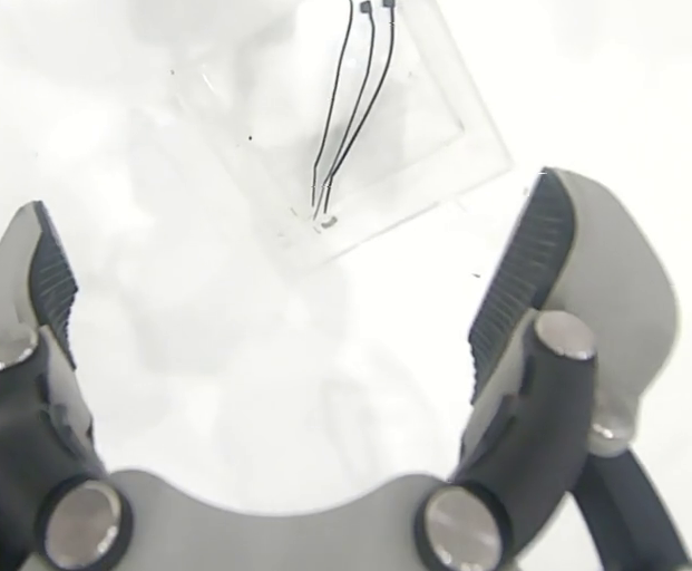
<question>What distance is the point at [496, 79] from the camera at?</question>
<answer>Its depth is about 8 inches.</answer>
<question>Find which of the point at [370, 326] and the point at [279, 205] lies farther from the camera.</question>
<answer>The point at [370, 326] sits farther back.</answer>
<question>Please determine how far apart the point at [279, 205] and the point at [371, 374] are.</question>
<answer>Close to 4 inches.</answer>
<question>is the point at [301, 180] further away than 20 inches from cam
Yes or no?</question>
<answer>no</answer>
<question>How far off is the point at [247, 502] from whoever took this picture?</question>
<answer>Close to 13 inches.</answer>
